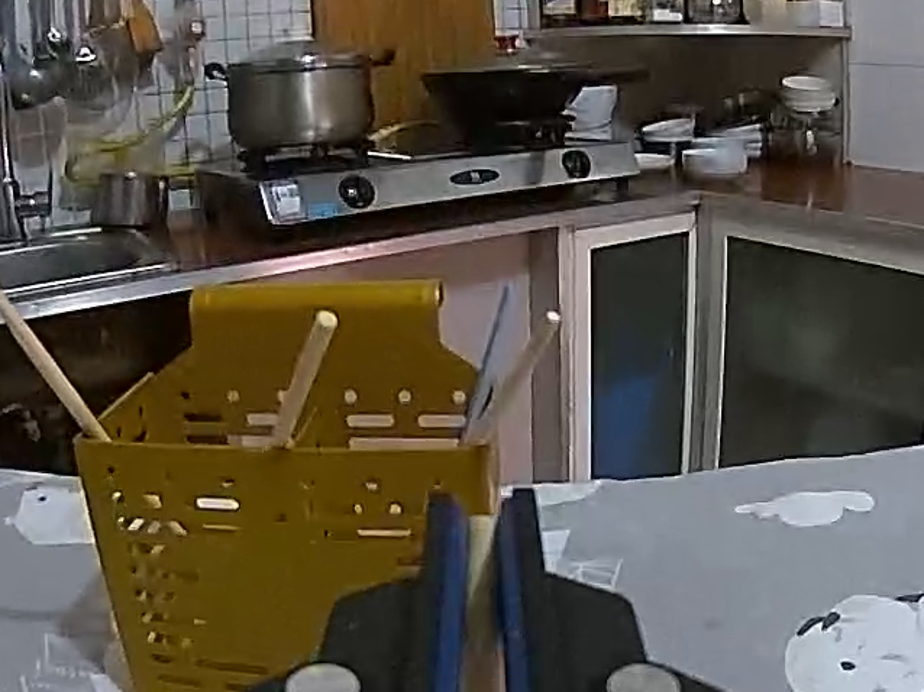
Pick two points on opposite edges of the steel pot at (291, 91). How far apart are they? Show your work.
Physical size: about 16.4 cm
Edges: (299, 44), (306, 146)
Size in pixels = sqrt((306 - 299)^2 + (146 - 44)^2) = 102 px
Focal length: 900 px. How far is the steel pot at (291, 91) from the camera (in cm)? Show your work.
Depth = focal length * physical size / size in pixels = 900 * 16.4 / 102 = 144.7 cm
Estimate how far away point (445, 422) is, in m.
0.367
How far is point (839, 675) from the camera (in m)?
0.330
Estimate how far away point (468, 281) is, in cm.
143.4
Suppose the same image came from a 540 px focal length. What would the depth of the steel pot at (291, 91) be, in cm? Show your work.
Depth = focal length * physical size / size in pixels = 540 * 16.4 / 102 = 86.8 cm
